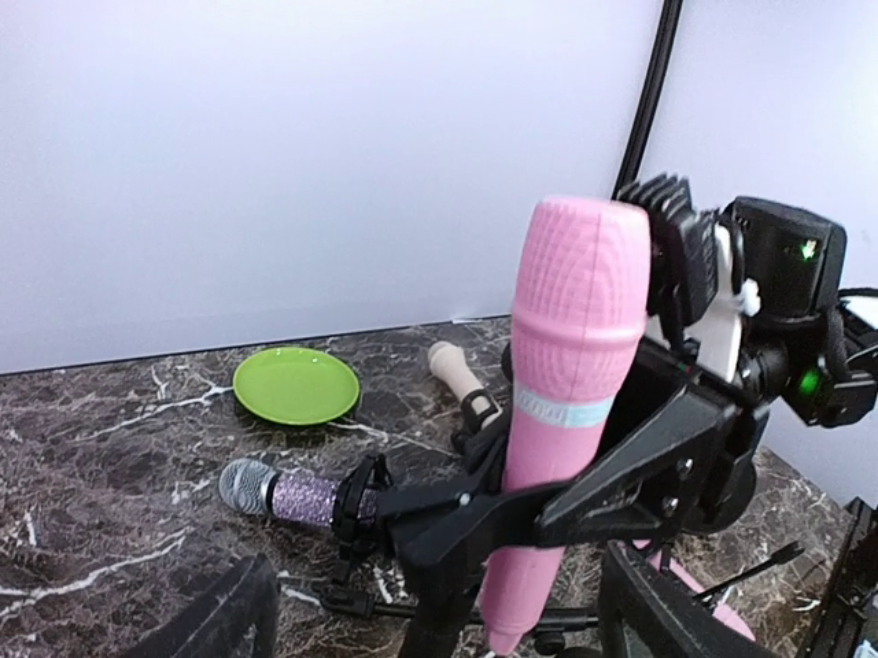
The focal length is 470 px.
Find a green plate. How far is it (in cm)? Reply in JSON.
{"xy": [288, 384], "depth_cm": 54.7}
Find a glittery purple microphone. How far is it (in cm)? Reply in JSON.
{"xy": [254, 487], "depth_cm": 35.8}
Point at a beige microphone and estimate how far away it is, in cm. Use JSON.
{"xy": [446, 357], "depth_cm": 62.1}
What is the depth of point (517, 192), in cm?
78.1
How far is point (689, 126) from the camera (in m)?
0.776
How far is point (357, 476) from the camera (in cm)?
33.2
